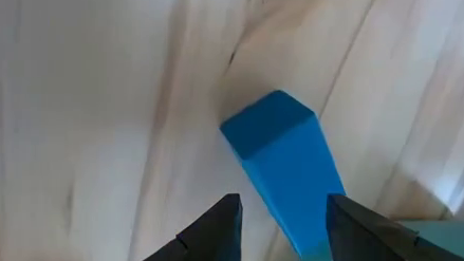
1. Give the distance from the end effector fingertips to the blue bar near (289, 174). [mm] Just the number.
18
